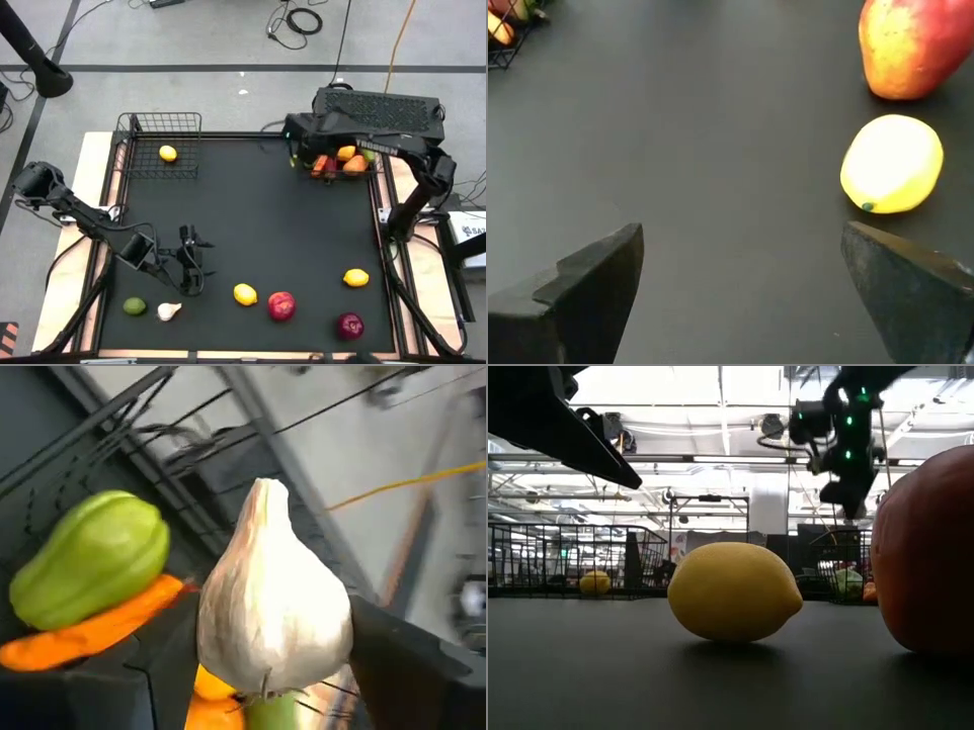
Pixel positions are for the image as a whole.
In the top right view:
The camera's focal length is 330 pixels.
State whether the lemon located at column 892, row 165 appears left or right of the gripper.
right
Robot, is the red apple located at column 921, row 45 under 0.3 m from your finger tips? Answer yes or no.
yes
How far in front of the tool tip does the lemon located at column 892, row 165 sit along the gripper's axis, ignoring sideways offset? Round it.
8 cm
